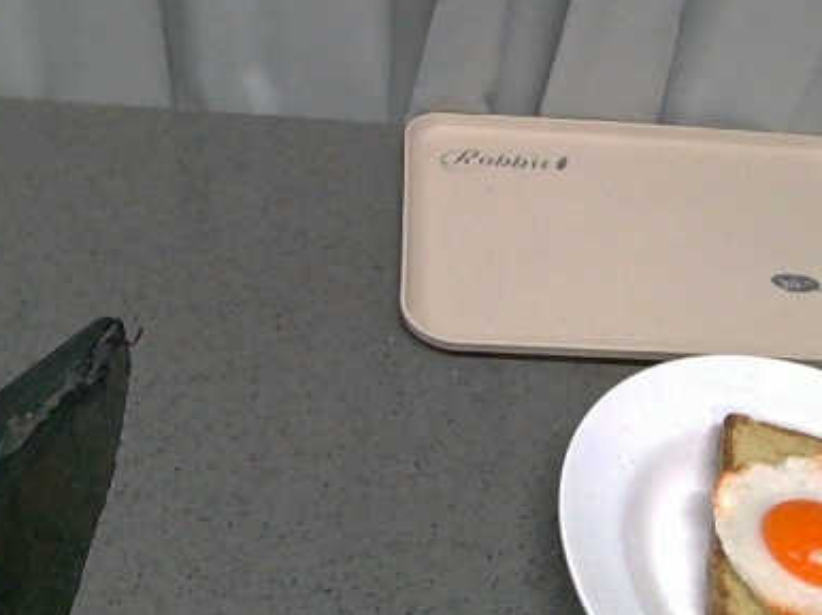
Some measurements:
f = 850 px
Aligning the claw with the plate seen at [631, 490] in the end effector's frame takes 10.2cm to the right and 25.0cm down.
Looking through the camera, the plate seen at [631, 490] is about 39.7cm away.
